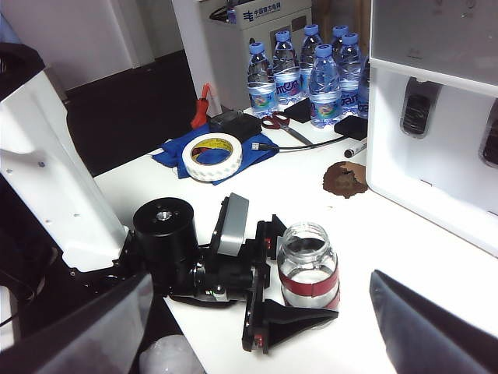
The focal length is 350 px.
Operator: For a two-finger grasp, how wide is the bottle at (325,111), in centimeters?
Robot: 6.2 cm
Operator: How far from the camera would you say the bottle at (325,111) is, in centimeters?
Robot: 75.7 cm
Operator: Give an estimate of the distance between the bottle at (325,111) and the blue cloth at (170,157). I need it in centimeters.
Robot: 34.8 cm
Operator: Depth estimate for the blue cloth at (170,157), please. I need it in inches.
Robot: 29.9 in
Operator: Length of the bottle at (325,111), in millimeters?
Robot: 163 mm
